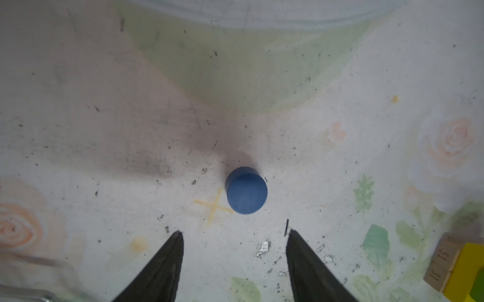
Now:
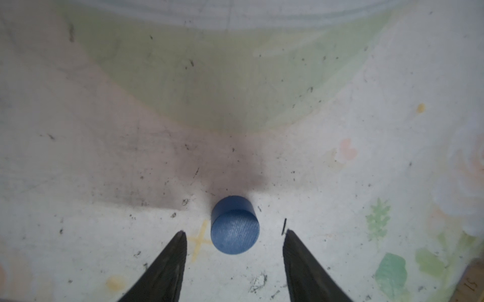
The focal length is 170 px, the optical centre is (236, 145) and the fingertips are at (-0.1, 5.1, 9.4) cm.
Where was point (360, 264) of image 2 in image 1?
[350, 234]
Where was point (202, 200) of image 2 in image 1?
[218, 170]
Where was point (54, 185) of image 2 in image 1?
[95, 151]
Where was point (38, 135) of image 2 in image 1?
[86, 106]
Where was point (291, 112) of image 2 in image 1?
[293, 97]
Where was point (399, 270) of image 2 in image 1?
[382, 241]
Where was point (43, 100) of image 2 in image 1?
[94, 78]
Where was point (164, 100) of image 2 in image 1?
[191, 82]
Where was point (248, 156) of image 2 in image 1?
[258, 132]
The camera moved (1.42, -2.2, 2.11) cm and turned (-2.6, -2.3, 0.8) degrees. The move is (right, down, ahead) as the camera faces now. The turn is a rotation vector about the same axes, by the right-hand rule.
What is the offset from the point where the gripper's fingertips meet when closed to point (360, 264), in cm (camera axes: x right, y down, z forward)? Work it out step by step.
Match in image 1: (350, 234)
Lens distortion: small
Without the rotation = (350, 234) rotated by (2.6, 2.3, -0.8) degrees = (359, 225)
Disparity in y = 225 - 264 = -39 px
Pixels from centre = 225 - 145 = 80 px
Depth = (focal length * move down - pixels from centre * move ahead) / disparity = (170 * (-2.2) - 80 * 2.11) / (-39) = (-374 - 168.8) / (-39) = -542.8 / (-39) = 13.9 cm
Right of the camera ~ 10.2 cm
Down from the camera ~ 9.1 cm
From the fingertips = (right, down, depth) - fingertips = (10.2, 9.1, 13.9) - (-0.1, 5.1, 9.4) = (10.3, 4.0, 4.5) cm
Between the fingers? no
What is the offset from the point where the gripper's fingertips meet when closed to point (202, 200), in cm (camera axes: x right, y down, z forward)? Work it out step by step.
Match in image 1: (218, 170)
Lens distortion: small
Without the rotation = (218, 170) rotated by (2.6, 2.3, -0.8) degrees = (225, 162)
Disparity in y = 162 - 200 = -38 px
Pixels from centre = 162 - 145 = 17 px
Depth = (focal length * move down - pixels from centre * move ahead) / disparity = (170 * (-2.2) - 17 * 2.11) / (-38) = (-374 - 35.87) / (-38) = -409.87 / (-38) = 10.8 cm
Right of the camera ~ -2.2 cm
Down from the camera ~ 3.3 cm
From the fingertips = (right, down, depth) - fingertips = (-2.2, 3.3, 10.8) - (-0.1, 5.1, 9.4) = (-2.1, -1.8, 1.4) cm
Between the fingers? no
